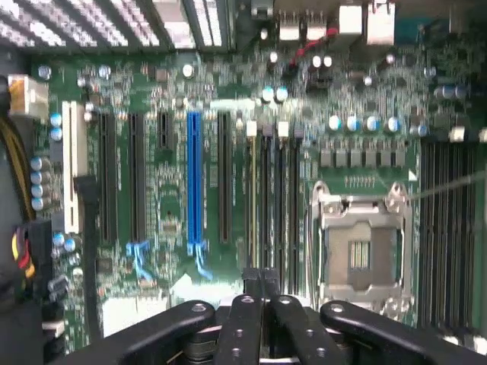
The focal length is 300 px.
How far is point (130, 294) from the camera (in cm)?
21.5
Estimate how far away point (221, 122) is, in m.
0.21
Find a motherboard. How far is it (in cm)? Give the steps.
Position in the image: (254, 157)
Endpoints: (33, 205), (420, 174)
Size in pixels = √((420 - 33)² + (205 - 174)²) = 388 px
Physical size ≈ 27.2 cm
Distance from the camera = focal length · physical size / size in pixels = 300 · 27.2 / 388 = 21.0 cm
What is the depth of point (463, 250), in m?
0.21
